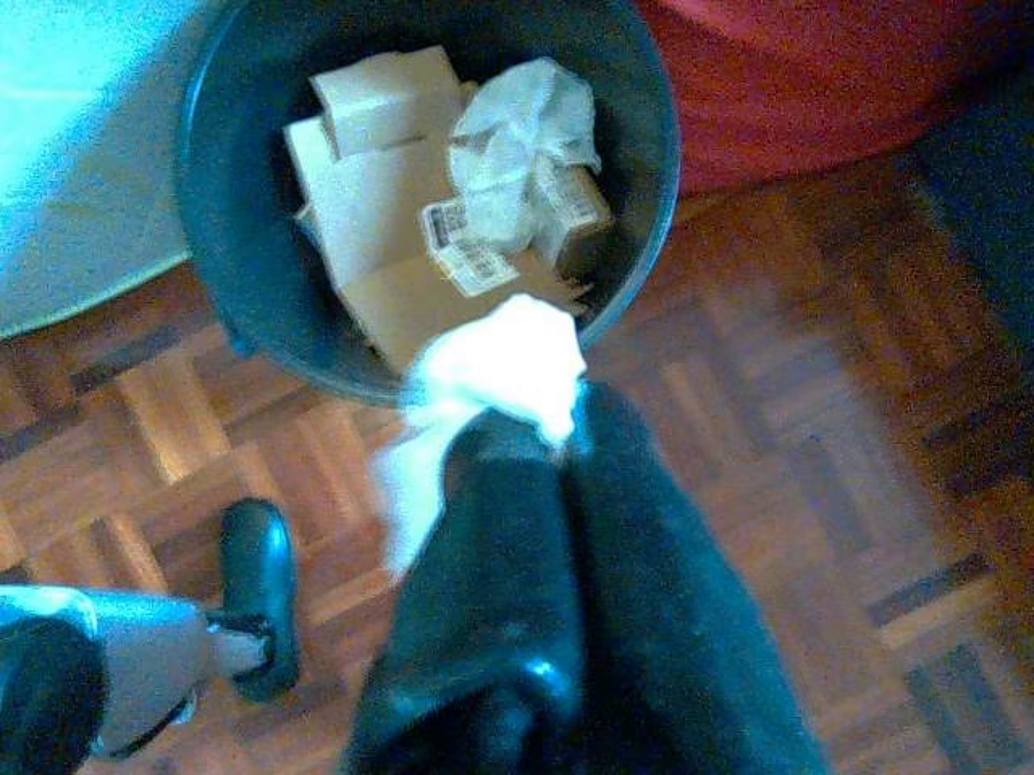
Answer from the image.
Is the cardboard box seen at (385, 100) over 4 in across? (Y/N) N
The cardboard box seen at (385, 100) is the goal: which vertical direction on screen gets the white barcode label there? up
